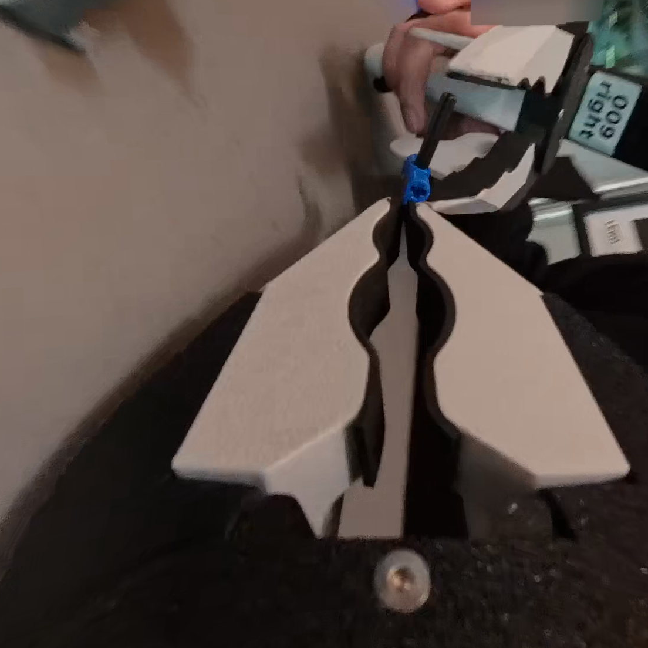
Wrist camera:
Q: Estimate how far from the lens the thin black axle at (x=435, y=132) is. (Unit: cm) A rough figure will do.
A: 14 cm or so.
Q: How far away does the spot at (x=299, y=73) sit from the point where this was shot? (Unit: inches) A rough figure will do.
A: Around 7 in.
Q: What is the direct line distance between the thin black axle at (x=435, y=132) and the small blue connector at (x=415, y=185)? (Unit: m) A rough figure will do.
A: Somewhere around 0.02 m.
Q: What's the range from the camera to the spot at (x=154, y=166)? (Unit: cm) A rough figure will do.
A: Looks like 11 cm.
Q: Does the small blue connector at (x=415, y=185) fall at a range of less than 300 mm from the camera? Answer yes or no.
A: Yes.
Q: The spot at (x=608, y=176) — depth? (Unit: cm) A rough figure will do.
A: I'd say 358 cm.
